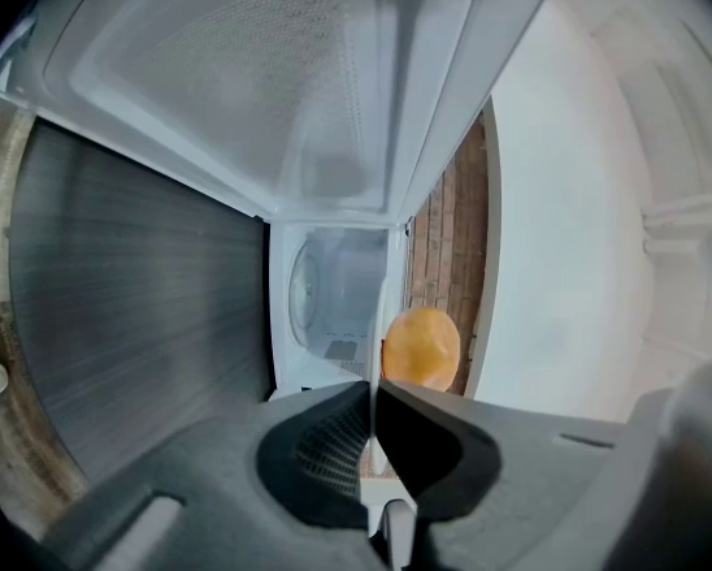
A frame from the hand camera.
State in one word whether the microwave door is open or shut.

Open

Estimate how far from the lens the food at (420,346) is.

approx. 130mm

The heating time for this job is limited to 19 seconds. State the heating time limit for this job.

The heating time limit is 19 seconds.

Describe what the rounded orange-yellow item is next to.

It is next to the thin white object held between the gripper's black fingertips.

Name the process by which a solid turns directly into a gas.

Sublimation

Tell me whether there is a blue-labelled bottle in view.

No, there isn't.

